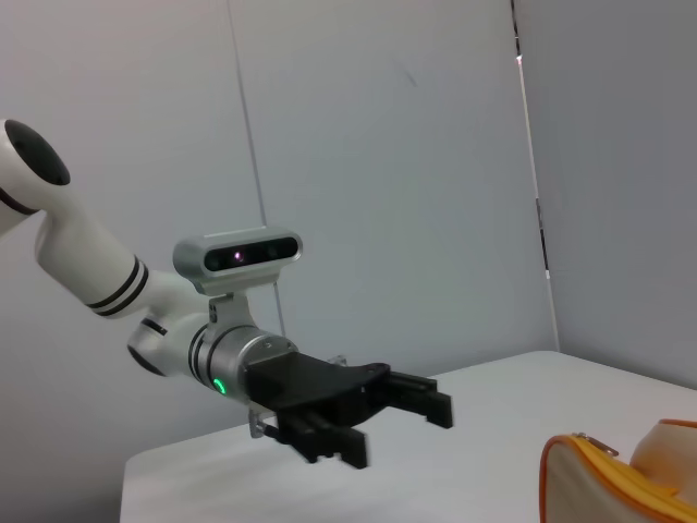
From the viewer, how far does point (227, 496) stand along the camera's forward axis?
0.68 metres

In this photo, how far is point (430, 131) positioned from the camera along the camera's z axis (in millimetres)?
952

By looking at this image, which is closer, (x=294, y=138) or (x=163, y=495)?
(x=163, y=495)

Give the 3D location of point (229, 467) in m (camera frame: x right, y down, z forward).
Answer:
(-0.143, 0.232, 0.750)

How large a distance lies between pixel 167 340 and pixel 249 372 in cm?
13.8

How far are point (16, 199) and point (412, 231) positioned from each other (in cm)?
56.7

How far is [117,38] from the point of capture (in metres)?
0.83

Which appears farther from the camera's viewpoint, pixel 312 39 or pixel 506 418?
pixel 312 39

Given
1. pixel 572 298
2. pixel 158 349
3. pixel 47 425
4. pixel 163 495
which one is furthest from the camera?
pixel 572 298

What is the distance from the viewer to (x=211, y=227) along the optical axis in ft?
2.89

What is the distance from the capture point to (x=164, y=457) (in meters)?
0.82

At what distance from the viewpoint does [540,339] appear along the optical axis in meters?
1.03

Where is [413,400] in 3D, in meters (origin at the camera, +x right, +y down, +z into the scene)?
(0.038, 0.092, 0.441)

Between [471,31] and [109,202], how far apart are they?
0.55 meters

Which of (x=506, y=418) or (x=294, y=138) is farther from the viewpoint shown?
(x=294, y=138)

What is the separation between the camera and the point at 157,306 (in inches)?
23.43

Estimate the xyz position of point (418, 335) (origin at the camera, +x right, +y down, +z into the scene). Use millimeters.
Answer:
(93, 107, 976)

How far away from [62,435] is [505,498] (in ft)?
1.81

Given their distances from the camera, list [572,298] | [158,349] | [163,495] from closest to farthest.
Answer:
[158,349], [163,495], [572,298]

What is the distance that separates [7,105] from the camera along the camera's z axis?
2.630 ft

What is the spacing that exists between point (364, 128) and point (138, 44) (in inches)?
12.21

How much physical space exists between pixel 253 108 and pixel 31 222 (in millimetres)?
310

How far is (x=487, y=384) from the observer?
2.973ft
